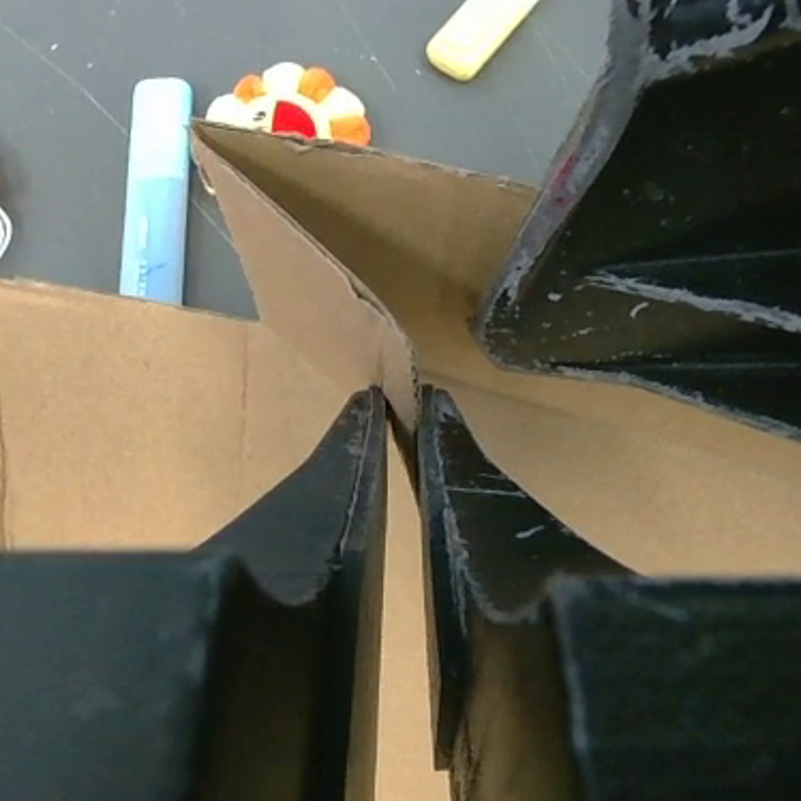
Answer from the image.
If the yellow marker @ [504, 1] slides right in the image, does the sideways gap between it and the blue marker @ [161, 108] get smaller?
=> no
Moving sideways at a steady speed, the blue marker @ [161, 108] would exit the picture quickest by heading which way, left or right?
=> left
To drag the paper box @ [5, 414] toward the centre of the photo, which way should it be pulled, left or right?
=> right
